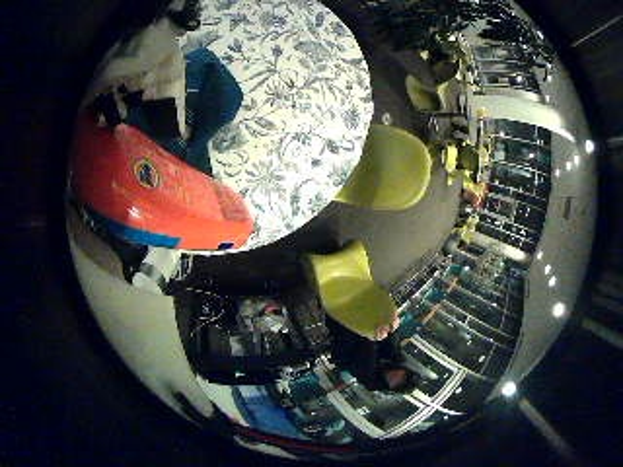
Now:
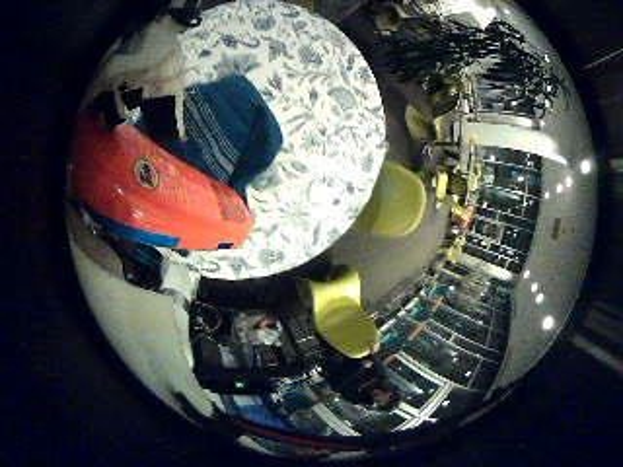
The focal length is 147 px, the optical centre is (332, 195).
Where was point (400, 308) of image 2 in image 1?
[414, 290]
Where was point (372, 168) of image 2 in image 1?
[359, 124]
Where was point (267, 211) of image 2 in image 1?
[234, 175]
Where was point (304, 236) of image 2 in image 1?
[280, 204]
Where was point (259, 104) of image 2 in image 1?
[211, 63]
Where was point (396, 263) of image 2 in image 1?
[407, 243]
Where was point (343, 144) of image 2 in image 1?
[318, 98]
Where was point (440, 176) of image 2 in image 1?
[449, 149]
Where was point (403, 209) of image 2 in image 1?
[406, 179]
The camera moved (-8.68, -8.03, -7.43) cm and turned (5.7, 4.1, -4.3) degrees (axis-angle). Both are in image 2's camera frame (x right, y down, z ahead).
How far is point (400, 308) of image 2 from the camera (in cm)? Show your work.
In image 1: (414, 290)
Lens distortion: too large to triangulate
Depth ≈ 304.4 cm
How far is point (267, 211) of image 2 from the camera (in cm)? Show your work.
In image 1: (234, 175)
Lens distortion: too large to triangulate
Depth ≈ 37.9 cm
